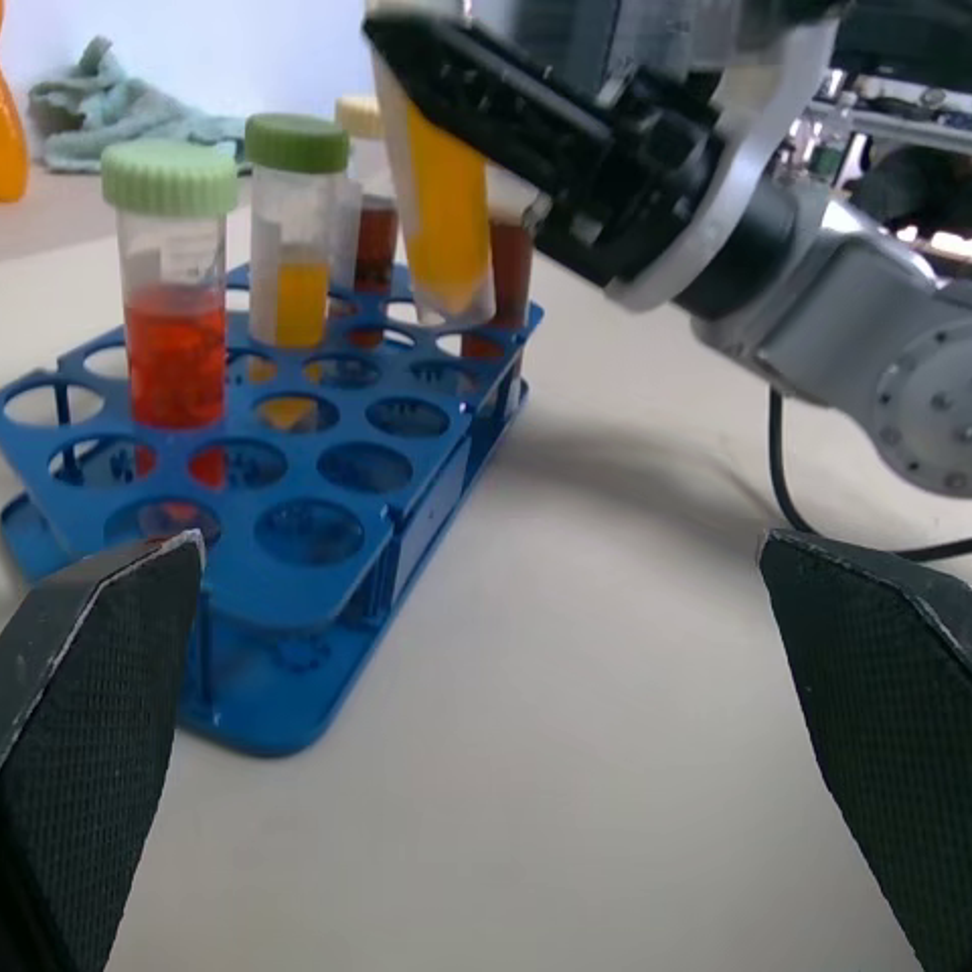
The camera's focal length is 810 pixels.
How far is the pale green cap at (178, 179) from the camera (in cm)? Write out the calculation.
Real size ≈ 3.3 cm
Edge pixels: (102, 179), (235, 179)
Size in pixels = 235 - 102 = 133 px
Distance from the camera = focal length * real size / size in pixels = 810 * 3.3 / 133 = 20.1 cm
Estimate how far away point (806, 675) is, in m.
0.091
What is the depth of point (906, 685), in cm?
7.3
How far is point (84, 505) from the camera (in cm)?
20.4
